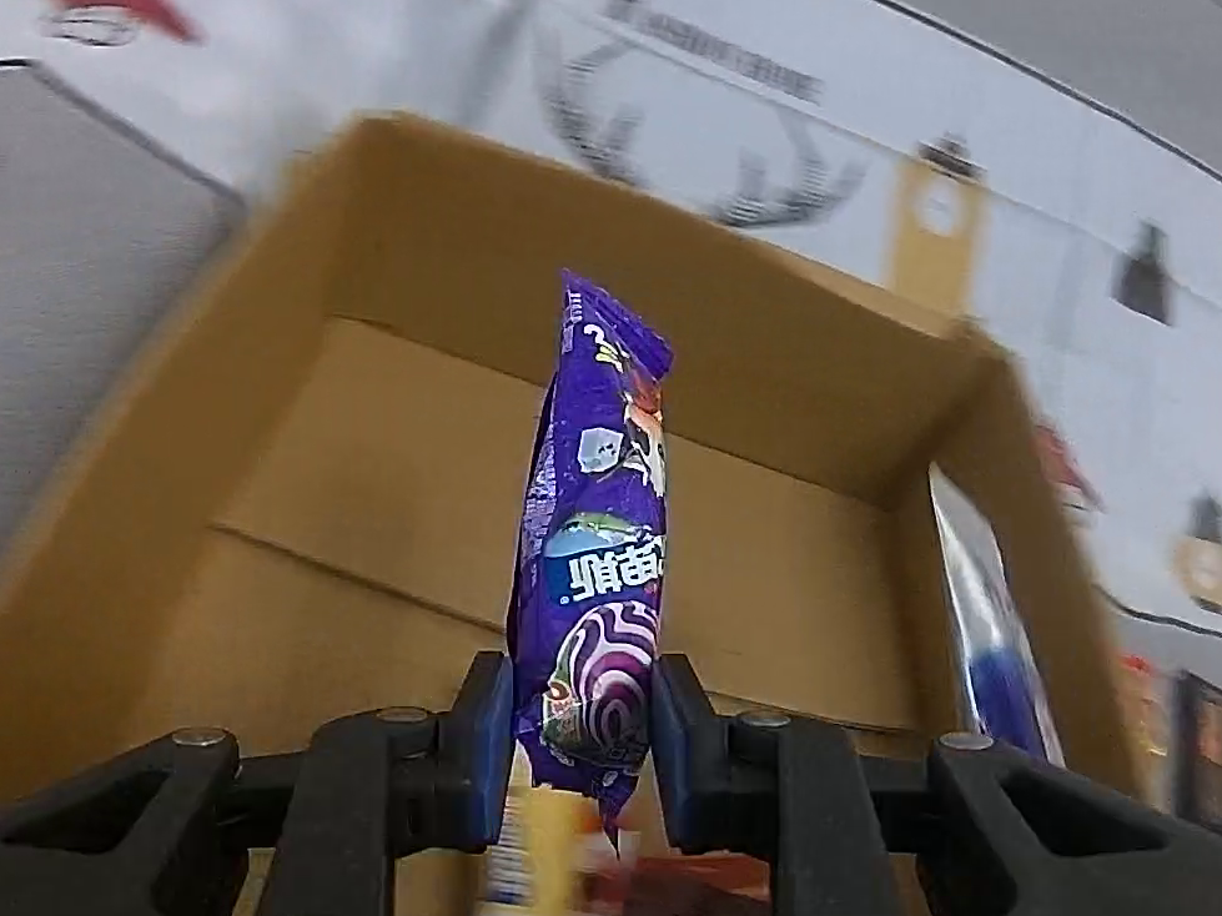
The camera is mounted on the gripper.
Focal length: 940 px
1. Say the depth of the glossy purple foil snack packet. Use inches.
6.7 inches
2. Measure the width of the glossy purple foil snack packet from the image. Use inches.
1.1 inches
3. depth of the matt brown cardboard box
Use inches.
8.1 inches
